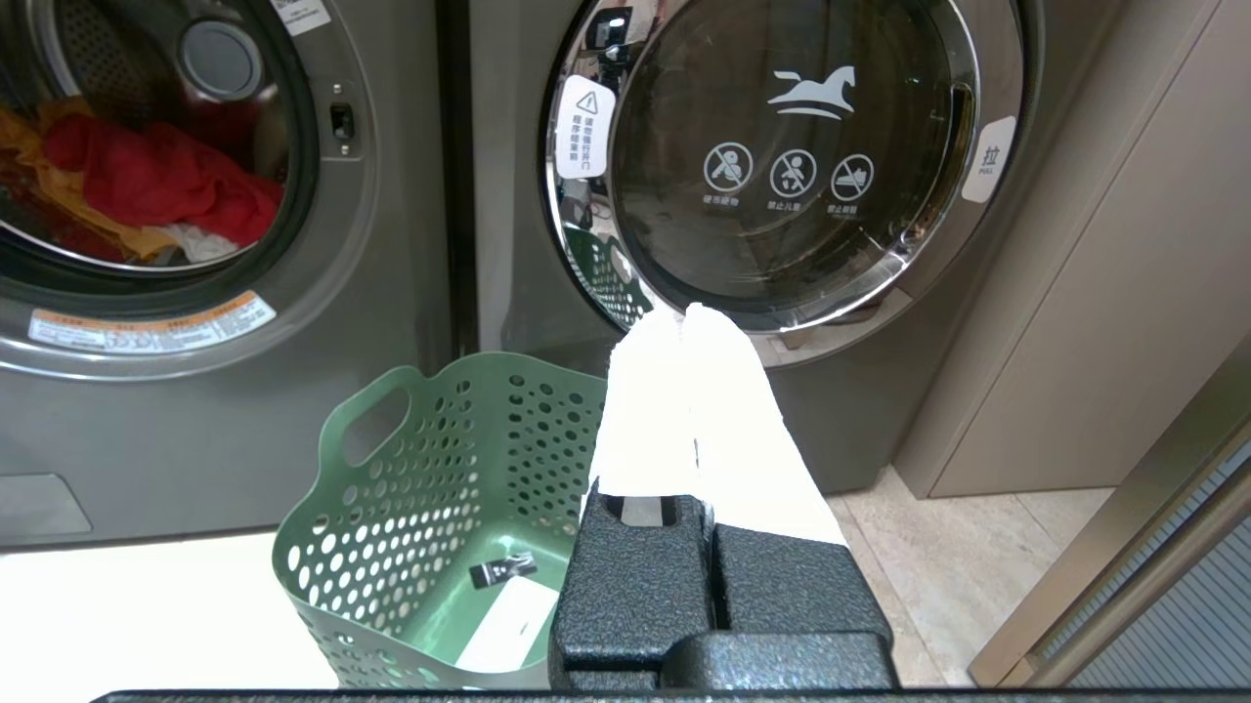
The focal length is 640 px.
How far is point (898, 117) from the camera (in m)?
0.684
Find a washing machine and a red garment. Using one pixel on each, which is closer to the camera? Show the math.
Washing machine: at (754, 157), depth ~ 67.7 cm
Red garment: at (158, 179), depth ~ 92.3 cm
Depths: 67.7 < 92.3
Answer: washing machine
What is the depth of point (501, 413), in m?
0.813
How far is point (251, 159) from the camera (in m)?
1.086
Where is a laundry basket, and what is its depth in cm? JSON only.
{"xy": [453, 506], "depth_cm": 81.5}
